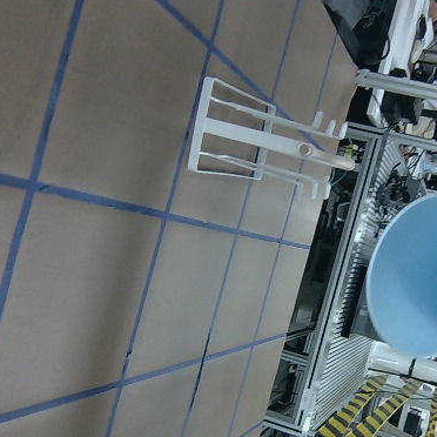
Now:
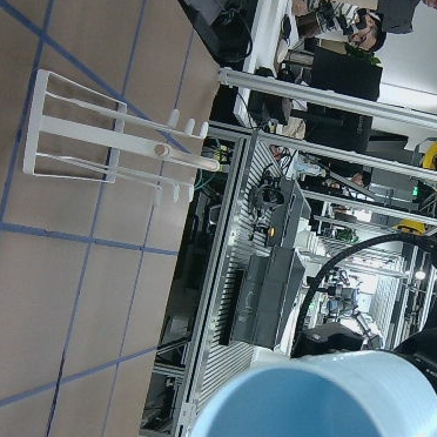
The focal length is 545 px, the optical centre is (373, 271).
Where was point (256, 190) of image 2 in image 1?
[384, 189]
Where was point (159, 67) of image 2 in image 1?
[304, 71]
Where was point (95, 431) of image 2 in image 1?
[231, 406]
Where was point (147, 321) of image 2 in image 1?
[280, 309]
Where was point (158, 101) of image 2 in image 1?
[301, 103]
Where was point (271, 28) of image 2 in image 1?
[408, 29]
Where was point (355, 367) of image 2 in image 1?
moved
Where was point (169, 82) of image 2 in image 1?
[312, 85]
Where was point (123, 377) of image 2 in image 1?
[257, 359]
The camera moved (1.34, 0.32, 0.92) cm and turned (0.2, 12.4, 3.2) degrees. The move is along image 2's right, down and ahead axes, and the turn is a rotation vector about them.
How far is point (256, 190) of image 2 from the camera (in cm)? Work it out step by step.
In image 1: (384, 189)
Lens distortion: small
Without the rotation = (384, 189) rotated by (-0.2, -12.4, -3.2) degrees = (260, 192)
Disparity in x = 260 − 256 = 4 px, too small to triangulate
Depth ≈ 211.1 cm
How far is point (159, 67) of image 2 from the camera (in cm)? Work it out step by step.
In image 1: (304, 71)
Lens distortion: small
Without the rotation = (304, 71) rotated by (-0.2, -12.4, -3.2) degrees = (167, 70)
Disparity in x = 167 − 159 = 8 px, too small to triangulate
Depth ≈ 102.0 cm
